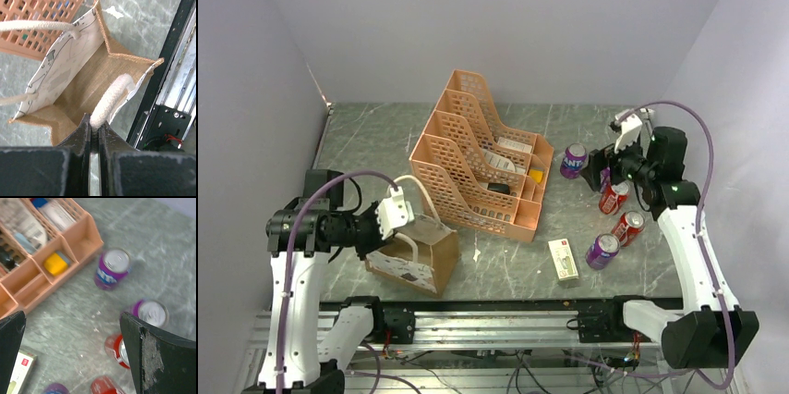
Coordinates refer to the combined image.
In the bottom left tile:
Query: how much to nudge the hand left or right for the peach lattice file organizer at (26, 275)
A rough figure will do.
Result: It comes to 117 millimetres left.
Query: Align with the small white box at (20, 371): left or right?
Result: Easy: left.
